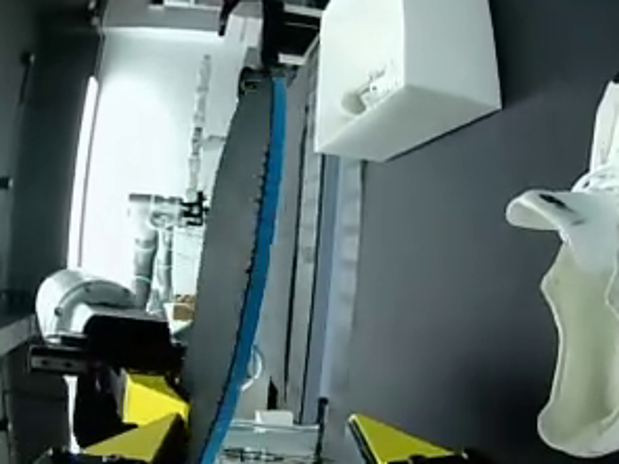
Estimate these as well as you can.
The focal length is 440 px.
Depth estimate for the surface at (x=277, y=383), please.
166.0 centimetres
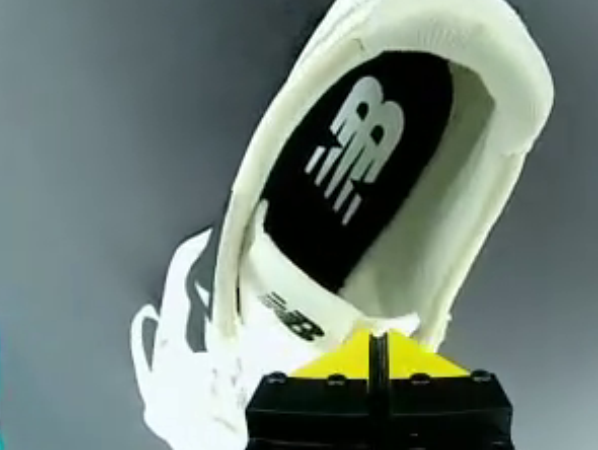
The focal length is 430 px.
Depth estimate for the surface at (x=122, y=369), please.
27.6 centimetres
